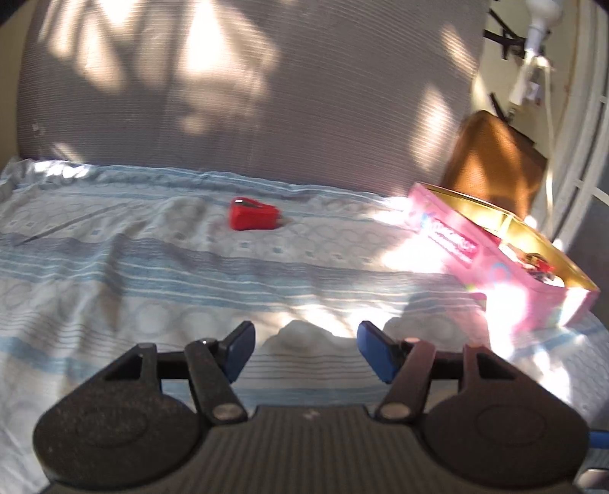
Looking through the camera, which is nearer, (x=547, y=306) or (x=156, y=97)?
(x=547, y=306)

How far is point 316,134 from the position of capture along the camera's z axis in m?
0.399

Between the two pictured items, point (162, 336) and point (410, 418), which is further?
point (162, 336)

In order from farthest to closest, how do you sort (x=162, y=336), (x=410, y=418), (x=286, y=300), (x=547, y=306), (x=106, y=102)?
(x=106, y=102) → (x=547, y=306) → (x=286, y=300) → (x=162, y=336) → (x=410, y=418)

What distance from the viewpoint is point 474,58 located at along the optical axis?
1.158ft

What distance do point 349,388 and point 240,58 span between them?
1.317 ft

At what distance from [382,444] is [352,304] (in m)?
0.195

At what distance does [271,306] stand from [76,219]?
24.8 cm

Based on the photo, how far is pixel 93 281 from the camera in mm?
164

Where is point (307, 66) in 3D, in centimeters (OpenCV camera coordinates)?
(-0.5, -27.3, 33.3)

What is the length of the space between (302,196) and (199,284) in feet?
0.835

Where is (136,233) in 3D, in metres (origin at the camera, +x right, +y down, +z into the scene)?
(-0.170, -0.025, 0.237)

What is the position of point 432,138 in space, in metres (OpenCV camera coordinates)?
(0.218, -0.216, 0.440)

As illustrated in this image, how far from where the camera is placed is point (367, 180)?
1.522 feet

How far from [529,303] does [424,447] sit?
283 mm

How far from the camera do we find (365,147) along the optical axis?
16.88 inches

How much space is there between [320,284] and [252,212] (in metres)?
0.118

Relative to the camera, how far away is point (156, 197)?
0.319 meters

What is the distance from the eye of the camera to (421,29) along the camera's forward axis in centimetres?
31.5

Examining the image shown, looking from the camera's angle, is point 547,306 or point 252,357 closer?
point 252,357

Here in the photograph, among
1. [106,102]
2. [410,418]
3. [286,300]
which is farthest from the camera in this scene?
[106,102]

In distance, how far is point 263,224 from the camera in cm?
31.9

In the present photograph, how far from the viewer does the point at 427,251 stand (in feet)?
1.255
